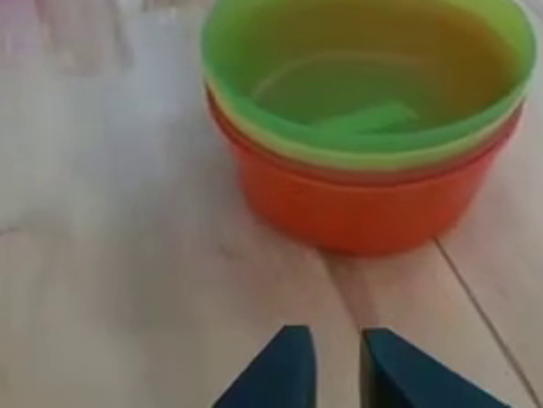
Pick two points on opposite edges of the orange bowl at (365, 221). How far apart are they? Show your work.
True size ≈ 8.5 cm
Edge pixels: (244, 194), (475, 194)
Apparent size = 475 − 244 = 231 px
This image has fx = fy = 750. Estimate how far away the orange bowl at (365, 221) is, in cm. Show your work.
Distance from the camera = focal length × true size / apparent size = 750 × 8.5 / 231 = 27.6 cm
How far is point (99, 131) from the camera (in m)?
0.338
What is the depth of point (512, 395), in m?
0.245
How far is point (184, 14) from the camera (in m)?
0.404
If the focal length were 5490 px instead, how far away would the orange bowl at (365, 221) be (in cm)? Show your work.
Distance from the camera = focal length × true size / apparent size = 5490 × 8.5 / 231 = 202.0 cm
